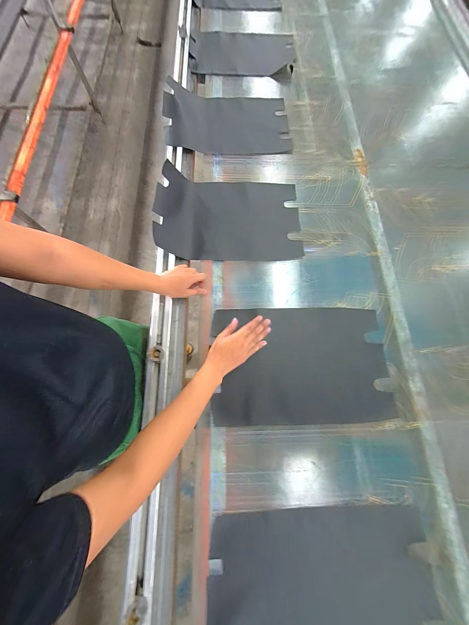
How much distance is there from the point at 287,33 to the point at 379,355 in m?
1.443

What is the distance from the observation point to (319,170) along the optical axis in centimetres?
77.0

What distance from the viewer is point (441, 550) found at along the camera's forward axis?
461mm

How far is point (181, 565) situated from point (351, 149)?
130.2 cm

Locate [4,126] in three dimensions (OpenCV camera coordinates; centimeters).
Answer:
(-167.3, -134.8, 152.7)

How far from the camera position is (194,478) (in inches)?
19.46

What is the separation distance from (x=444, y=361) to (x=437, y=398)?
0.338 feet

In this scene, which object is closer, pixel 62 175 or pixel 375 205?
pixel 375 205

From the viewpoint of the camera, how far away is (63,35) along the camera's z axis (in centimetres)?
121.4

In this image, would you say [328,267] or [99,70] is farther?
[99,70]

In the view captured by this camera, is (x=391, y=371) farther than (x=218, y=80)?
No

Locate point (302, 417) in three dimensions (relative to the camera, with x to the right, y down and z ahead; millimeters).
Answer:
(172, 267, 535)

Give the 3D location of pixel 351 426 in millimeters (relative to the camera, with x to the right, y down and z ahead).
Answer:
(291, 283, 524)

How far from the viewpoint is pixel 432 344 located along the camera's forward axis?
58.9 centimetres

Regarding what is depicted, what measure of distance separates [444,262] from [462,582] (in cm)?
78.5

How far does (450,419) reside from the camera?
53.0 cm

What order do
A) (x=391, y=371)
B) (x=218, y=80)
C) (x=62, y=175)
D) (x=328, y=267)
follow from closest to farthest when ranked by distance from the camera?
(x=391, y=371) → (x=328, y=267) → (x=218, y=80) → (x=62, y=175)

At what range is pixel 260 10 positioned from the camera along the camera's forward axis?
1.009m

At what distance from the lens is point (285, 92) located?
0.857 m

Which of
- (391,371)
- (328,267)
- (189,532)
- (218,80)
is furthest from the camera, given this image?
(218,80)

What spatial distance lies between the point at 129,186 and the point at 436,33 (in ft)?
6.062

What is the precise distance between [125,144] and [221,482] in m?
2.124

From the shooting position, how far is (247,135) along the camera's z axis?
0.803 m
